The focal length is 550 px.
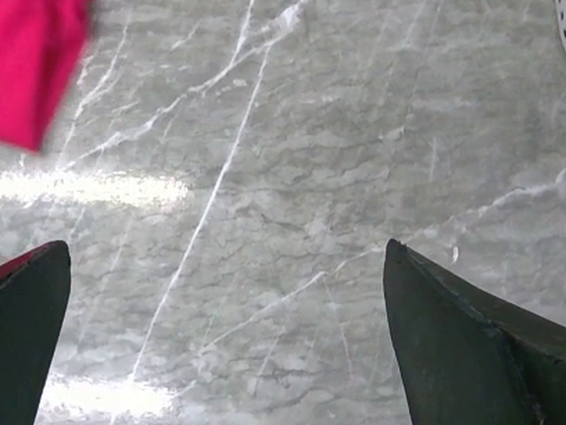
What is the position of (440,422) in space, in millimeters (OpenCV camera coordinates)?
(30, 41, 110)

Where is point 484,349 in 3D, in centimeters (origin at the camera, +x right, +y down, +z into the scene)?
(3.2, 2.1, 8.9)

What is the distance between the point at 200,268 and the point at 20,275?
23.5 centimetres

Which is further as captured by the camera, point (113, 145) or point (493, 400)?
point (113, 145)

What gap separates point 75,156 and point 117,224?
5.4 centimetres

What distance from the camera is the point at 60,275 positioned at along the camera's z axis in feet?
0.458

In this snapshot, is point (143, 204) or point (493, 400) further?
point (143, 204)

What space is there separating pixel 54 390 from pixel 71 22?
0.241 m

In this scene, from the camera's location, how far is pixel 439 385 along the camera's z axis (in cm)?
11.0

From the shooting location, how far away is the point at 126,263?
1.146 ft

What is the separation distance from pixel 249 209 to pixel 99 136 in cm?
11.1

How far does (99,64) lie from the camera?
0.357m

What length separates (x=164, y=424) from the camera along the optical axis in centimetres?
34.4

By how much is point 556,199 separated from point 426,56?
0.398 feet

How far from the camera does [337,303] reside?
1.143 ft

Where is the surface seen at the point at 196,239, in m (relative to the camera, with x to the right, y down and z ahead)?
(-0.056, 0.017, 0.350)

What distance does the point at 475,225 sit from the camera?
352 mm

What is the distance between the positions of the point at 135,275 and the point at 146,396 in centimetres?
7.6

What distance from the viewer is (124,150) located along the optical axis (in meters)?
0.353

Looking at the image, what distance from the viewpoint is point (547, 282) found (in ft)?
1.149

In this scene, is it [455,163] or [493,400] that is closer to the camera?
[493,400]
